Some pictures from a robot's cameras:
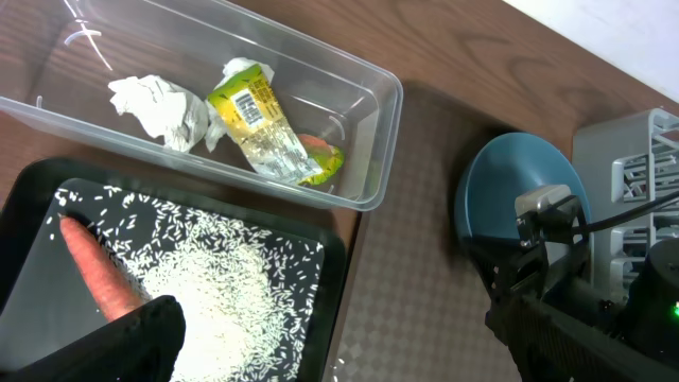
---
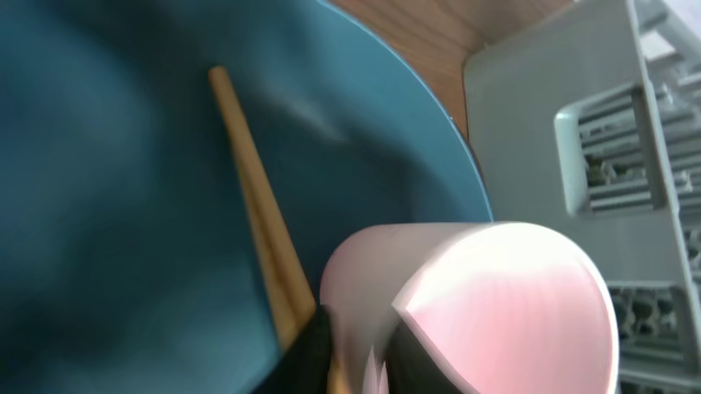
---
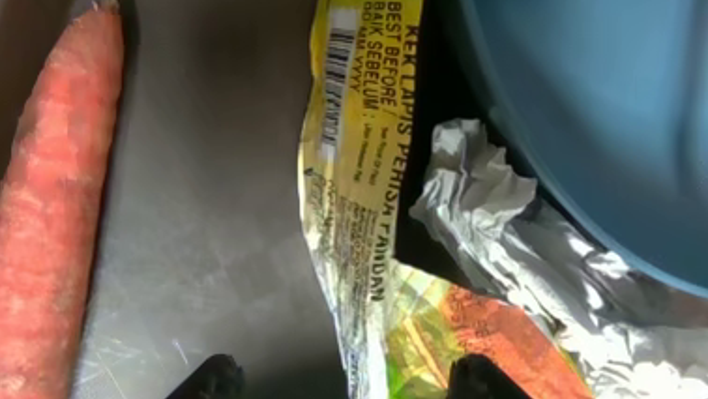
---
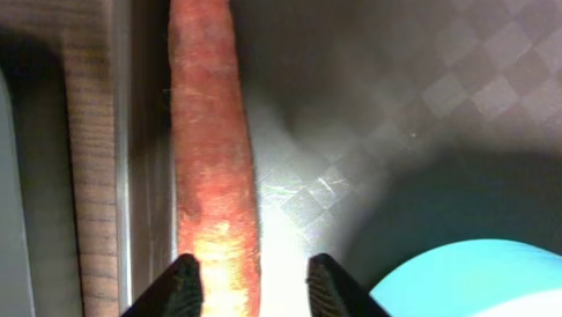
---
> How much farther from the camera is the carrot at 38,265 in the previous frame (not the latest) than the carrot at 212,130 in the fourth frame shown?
0.02 m
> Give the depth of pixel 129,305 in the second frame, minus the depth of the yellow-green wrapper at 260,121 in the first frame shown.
-0.20 m
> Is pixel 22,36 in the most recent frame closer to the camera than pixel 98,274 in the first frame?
Yes
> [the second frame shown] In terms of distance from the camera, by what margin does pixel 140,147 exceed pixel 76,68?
0.02 m
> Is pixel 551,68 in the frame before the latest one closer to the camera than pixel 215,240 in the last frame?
No
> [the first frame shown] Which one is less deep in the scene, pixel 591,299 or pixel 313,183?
Pixel 591,299
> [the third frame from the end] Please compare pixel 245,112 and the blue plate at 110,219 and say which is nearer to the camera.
The blue plate at 110,219
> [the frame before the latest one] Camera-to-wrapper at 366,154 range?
0.12 m
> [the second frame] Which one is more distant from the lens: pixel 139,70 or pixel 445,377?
Pixel 139,70
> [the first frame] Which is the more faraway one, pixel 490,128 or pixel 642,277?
Pixel 490,128
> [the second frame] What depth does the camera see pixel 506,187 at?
0.23 m
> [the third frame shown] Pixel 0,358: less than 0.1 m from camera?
No
